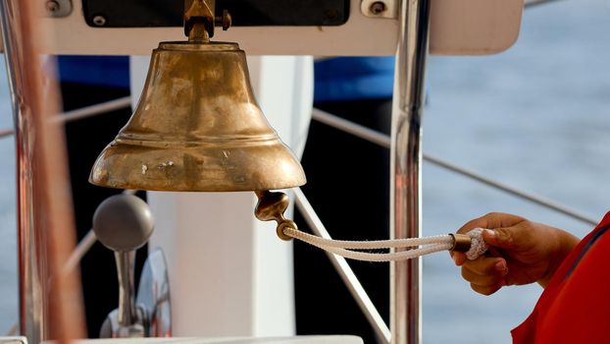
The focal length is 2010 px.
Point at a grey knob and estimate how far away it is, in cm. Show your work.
Location: (123, 222)
Edge pixels: (93, 223), (152, 222)
Apparent size = sqrt((152 - 93)^2 + (223 - 222)^2) = 59 px
True size ≈ 6.4 cm
Depth = focal length * true size / apparent size = 2010 * 6.4 / 59 = 218.0 cm
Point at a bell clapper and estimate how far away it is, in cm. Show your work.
Location: (274, 210)
Edge pixels: (261, 191), (291, 239)
Apparent size = sqrt((291 - 261)^2 + (239 - 191)^2) = 57 px
True size ≈ 4.8 cm
Depth = focal length * true size / apparent size = 2010 * 4.8 / 57 = 169.3 cm
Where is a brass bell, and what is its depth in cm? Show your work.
Location: (197, 129)
Edge pixels: (123, 129), (276, 133)
Apparent size = sqrt((276 - 123)^2 + (133 - 129)^2) = 153 px
True size ≈ 12.7 cm
Depth = focal length * true size / apparent size = 2010 * 12.7 / 153 = 166.8 cm
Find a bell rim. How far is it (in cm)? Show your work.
Location: (195, 180)
Edge pixels: (93, 168), (305, 176)
Apparent size = sqrt((305 - 93)^2 + (176 - 168)^2) = 212 px
True size ≈ 17.3 cm
Depth = focal length * true size / apparent size = 2010 * 17.3 / 212 = 164.0 cm
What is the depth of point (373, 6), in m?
2.02
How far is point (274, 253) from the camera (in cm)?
247.9
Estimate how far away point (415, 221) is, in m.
2.06
